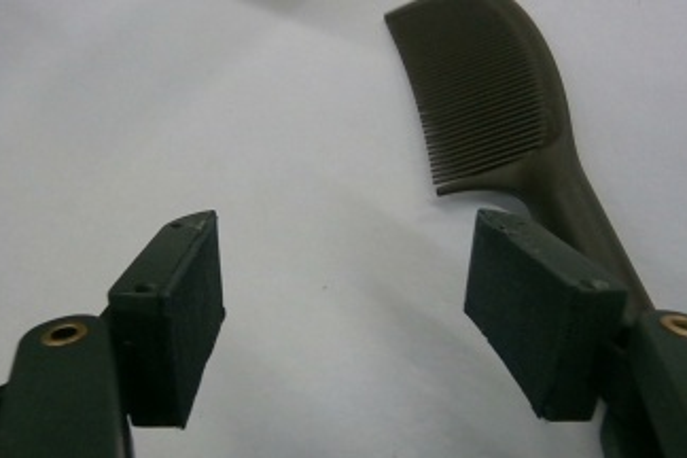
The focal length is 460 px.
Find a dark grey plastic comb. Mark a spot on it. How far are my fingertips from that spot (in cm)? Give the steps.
Where the fingertips would meet: pixel (349, 281), depth ≈ 11.2 cm
Dark grey plastic comb: pixel (486, 85), depth ≈ 17.3 cm
Ahead = object depth - fingertip depth = 17.3 - 11.2 = 6.1 cm
Right of the fingertips ≈ 5.7 cm
Down from the fingertips ≈ -7.0 cm
Total distance = sqrt(ahead^2 + right^2 + down^2) = sqrt(6.1^2 + 5.7^2 + (-7.0)^2) = 10.9 cm
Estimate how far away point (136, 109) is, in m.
0.235
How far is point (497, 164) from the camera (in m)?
0.157
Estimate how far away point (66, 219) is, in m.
0.215
